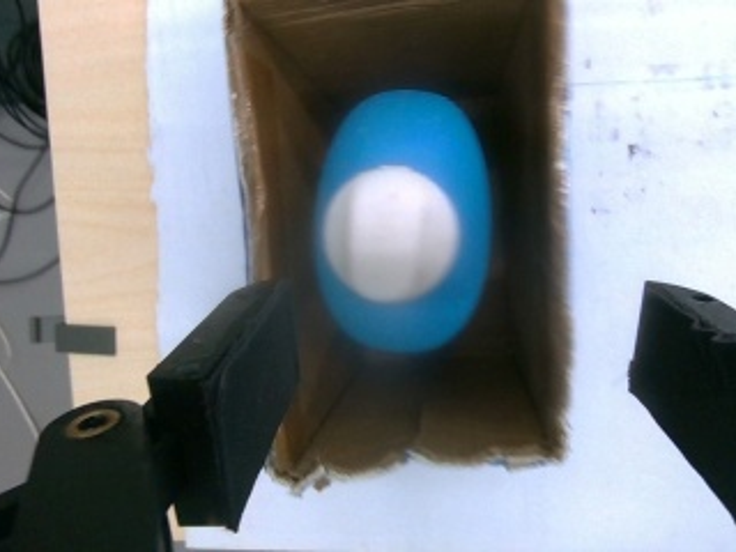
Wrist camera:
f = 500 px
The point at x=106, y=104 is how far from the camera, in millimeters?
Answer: about 361 mm
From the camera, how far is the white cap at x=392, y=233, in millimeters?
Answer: about 117 mm
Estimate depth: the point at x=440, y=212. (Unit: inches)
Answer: about 4.6 in
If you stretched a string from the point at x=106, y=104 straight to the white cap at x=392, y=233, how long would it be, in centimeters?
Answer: about 32.5 cm
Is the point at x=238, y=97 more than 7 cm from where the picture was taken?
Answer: yes
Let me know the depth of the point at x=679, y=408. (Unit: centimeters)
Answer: about 8.1 cm
